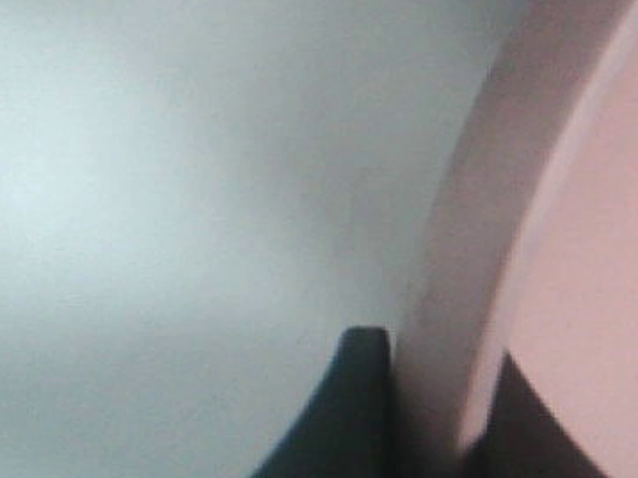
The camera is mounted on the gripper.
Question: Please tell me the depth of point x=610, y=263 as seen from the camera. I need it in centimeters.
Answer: 12.9 cm.

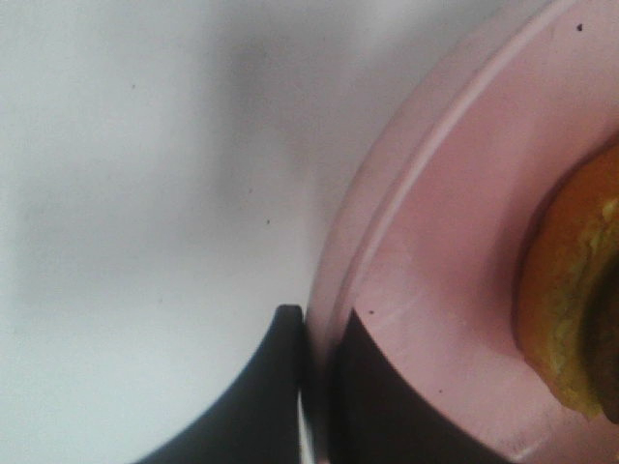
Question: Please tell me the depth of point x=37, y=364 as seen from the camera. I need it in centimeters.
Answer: 15.5 cm.

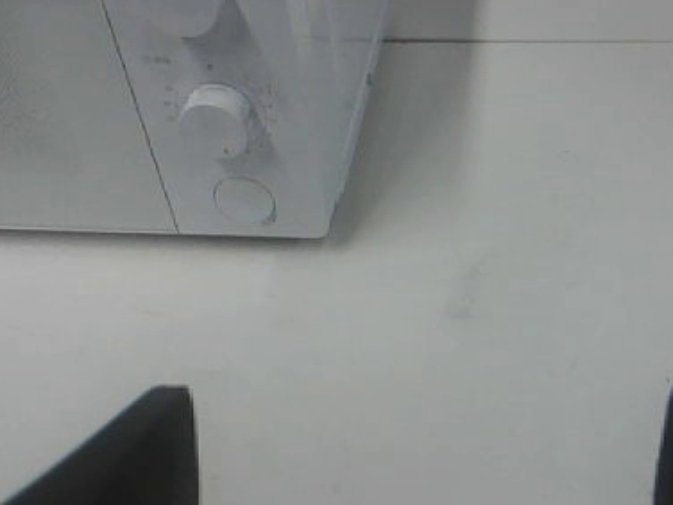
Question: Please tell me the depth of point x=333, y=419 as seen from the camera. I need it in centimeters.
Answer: 46.6 cm.

